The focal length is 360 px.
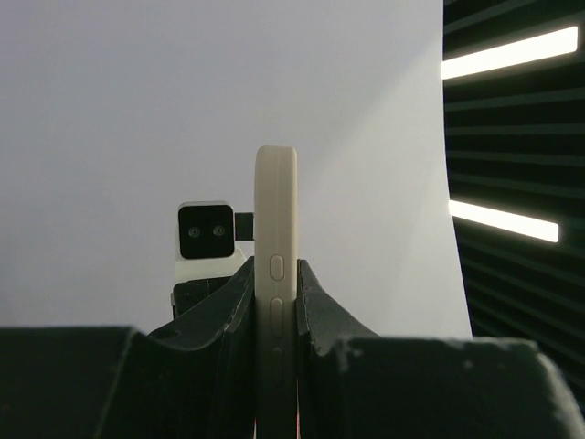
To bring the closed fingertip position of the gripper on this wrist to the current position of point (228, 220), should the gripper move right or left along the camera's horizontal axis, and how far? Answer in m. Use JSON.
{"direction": "left", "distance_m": 0.044}

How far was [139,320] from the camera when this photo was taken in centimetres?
64.9

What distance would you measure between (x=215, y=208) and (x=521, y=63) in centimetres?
232.2

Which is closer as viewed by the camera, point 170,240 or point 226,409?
point 226,409

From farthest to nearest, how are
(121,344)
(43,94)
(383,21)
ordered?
(383,21), (43,94), (121,344)

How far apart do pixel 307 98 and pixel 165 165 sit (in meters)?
0.289

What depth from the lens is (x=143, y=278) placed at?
25.11 inches

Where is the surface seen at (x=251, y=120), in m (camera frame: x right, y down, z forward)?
(-0.070, -0.187, 0.651)

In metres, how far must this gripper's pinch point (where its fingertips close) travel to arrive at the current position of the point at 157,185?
0.524

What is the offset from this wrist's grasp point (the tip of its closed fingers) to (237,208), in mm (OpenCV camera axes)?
(-95, -45, 523)

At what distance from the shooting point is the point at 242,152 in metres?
0.656

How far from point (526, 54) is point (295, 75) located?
6.193ft

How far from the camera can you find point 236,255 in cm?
28.7

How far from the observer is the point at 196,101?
2.007 ft

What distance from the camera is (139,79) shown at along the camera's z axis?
0.575m

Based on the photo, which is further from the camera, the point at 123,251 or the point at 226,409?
the point at 123,251

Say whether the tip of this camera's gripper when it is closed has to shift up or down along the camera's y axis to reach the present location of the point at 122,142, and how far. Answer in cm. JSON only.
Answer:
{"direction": "up", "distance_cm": 15.0}

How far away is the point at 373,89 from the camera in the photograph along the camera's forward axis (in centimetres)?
72.8

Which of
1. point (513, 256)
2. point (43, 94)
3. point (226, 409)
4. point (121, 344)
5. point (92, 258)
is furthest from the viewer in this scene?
point (513, 256)

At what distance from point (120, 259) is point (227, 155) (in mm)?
260

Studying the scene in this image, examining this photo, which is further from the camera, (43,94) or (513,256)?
(513,256)

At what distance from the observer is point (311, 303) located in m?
0.095

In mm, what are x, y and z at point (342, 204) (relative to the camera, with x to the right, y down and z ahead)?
(107, -40, 750)

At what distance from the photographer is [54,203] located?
22.37 inches

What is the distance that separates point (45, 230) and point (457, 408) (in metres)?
0.677

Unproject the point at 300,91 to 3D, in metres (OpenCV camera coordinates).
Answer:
(0.018, -0.247, 0.674)

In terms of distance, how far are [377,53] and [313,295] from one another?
28.84 inches
